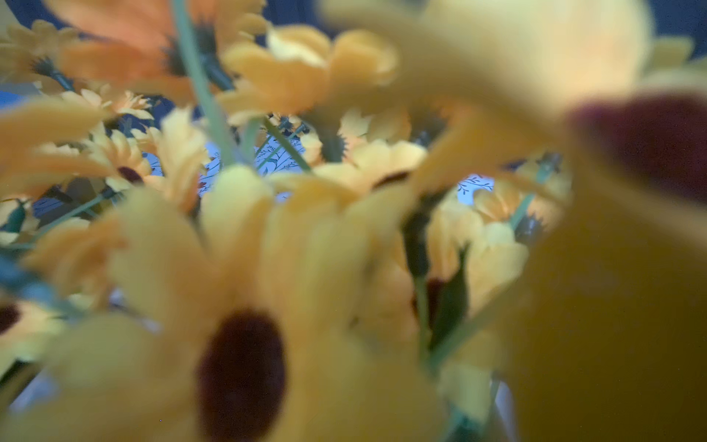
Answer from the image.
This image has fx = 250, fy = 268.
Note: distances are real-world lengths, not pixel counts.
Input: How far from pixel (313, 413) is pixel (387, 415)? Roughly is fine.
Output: Estimated: 1 in.
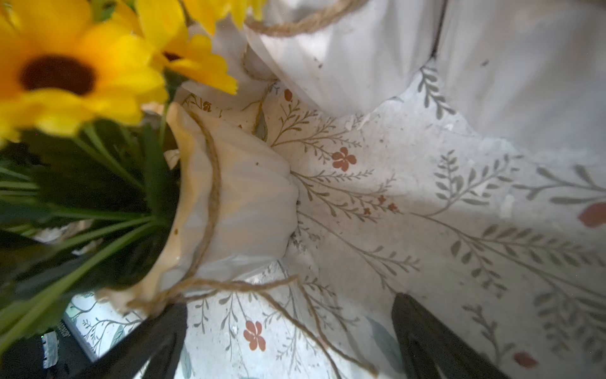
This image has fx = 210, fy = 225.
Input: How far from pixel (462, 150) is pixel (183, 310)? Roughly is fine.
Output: Estimated: 6 in.
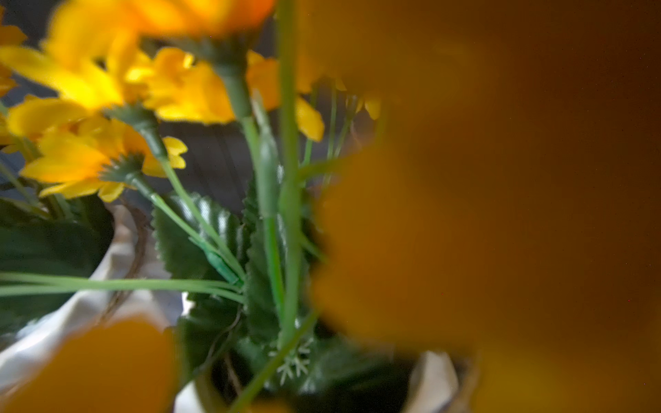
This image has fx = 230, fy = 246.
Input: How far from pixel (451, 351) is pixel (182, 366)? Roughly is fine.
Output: Estimated: 3 in.
